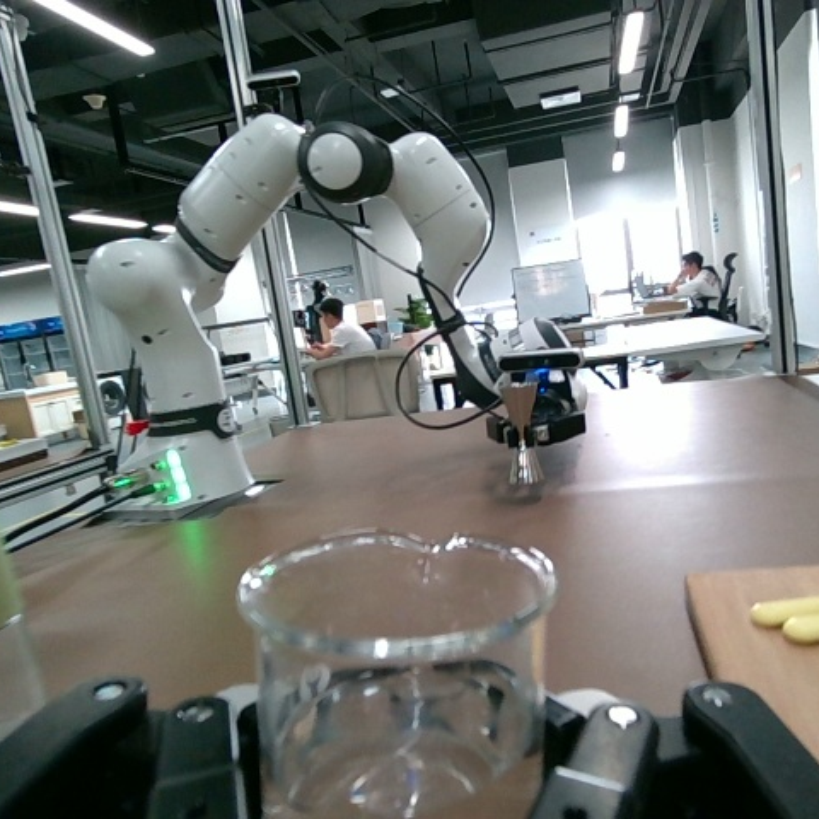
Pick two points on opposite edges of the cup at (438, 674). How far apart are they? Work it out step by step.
Actual size ≈ 5.6 cm
Edges: (258, 674), (543, 674)
Size in pixels = 543 - 258 = 285 px
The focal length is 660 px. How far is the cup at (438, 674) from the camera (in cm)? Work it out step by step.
Depth = focal length · actual size / size in pixels = 660 · 5.6 / 285 = 13.0 cm
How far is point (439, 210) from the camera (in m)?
0.902
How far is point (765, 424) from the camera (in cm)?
101.5
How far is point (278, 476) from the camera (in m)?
1.128
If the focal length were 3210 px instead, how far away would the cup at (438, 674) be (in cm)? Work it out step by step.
Depth = focal length · actual size / size in pixels = 3210 · 5.6 / 285 = 63.1 cm
